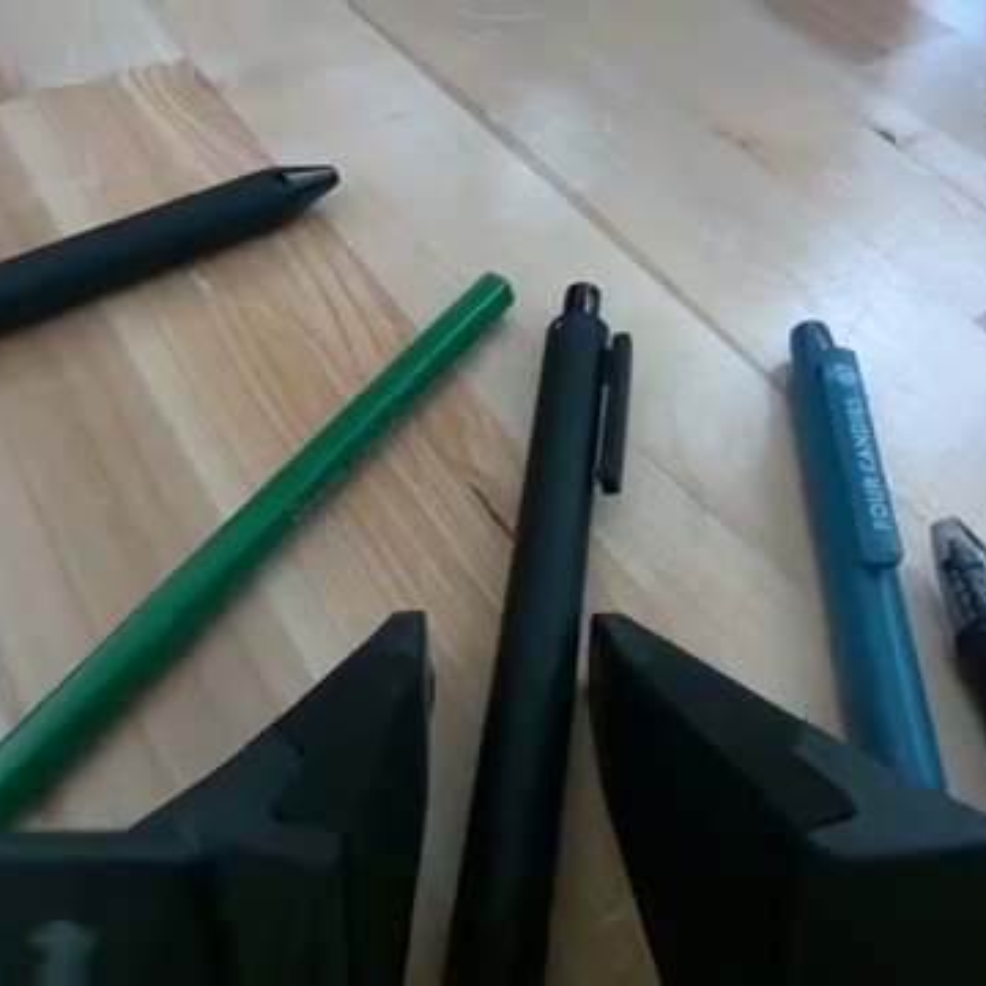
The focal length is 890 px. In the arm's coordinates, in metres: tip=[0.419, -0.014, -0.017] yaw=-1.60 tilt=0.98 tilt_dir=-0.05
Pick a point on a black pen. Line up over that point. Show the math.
Black pen: pixel (538, 587)
Spot straight below the gripper: (504, 655)
Error right in the image: about 0.004 m
Error up in the image: about 0.008 m
Image right, in the arm's axes = (cos(yaw), sin(yaw)) = (cos(-1.60), sin(-1.60)) = (-0.029, -1.000)
Image up, in the arm's axes = (-sin(yaw), cos(yaw)) = (1.000, -0.029)
Move = error right * image right + error up * image up = 0.004 * (-0.029, -1.000) + 0.008 * (1.000, -0.029) = (0.008, -0.004) m
New position = tip + move = (0.419, -0.014) + (0.008, -0.004) = (0.427, -0.018) m
Length of the move = sqrt(0.008^2 + (-0.004)^2) = 0.009 m
Lined up to begin with (within 0.02 m)? 0.009 < 0.02, so yes
